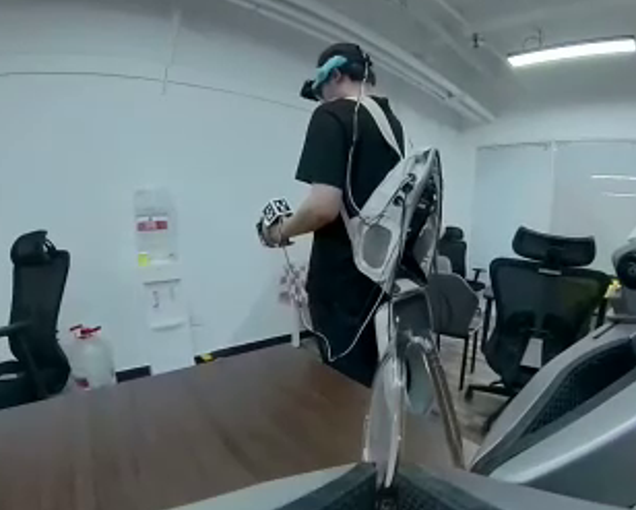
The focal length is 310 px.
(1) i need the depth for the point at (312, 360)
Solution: Approx. 67.8 cm.
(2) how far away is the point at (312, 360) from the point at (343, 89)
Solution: Approx. 85.8 cm.
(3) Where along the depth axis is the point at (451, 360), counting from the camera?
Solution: Approx. 226.3 cm.
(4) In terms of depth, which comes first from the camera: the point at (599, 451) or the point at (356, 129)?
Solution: The point at (599, 451).
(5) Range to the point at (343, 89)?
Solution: Approx. 101.1 cm.
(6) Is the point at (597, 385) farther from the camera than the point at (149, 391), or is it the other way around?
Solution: The point at (149, 391).
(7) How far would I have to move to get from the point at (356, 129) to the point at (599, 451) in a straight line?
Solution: Approx. 93.9 cm.
